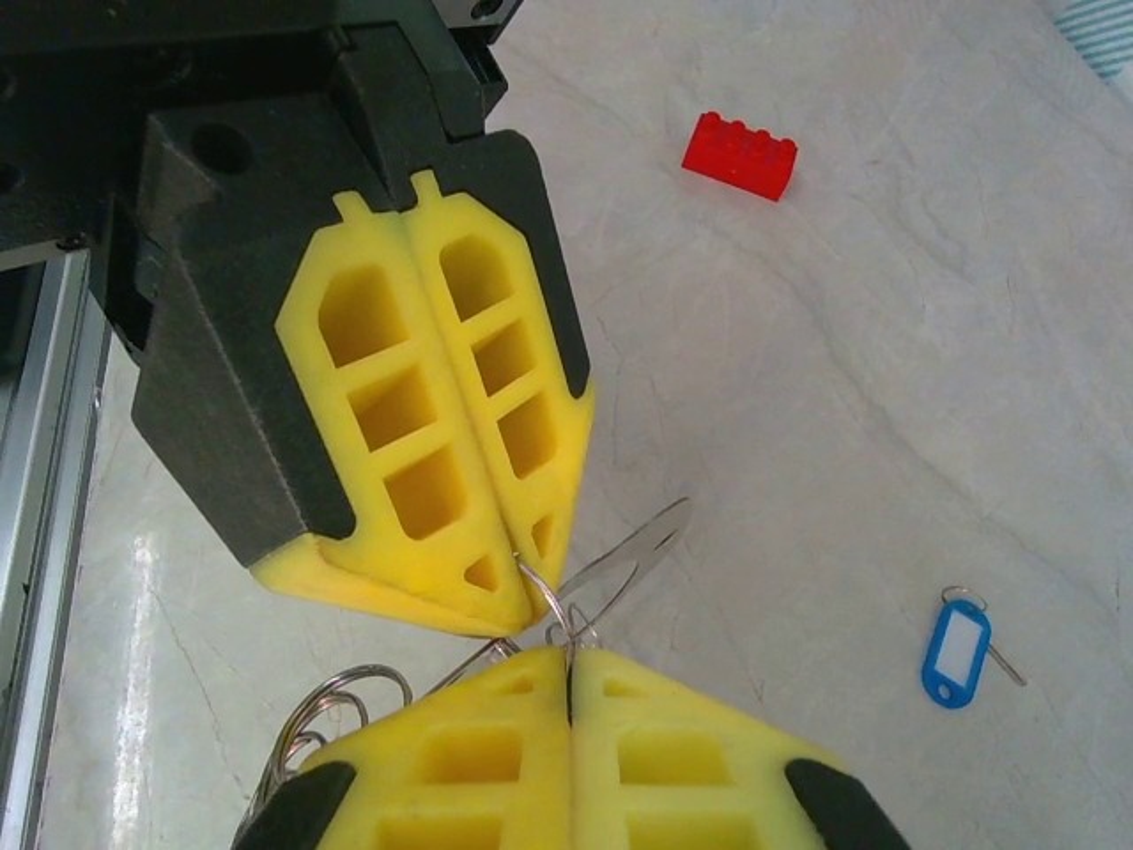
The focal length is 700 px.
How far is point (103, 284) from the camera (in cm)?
10.4
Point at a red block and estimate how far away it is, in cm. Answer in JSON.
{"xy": [733, 154], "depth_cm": 41.4}
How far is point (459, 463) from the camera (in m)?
0.091
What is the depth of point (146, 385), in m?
0.092
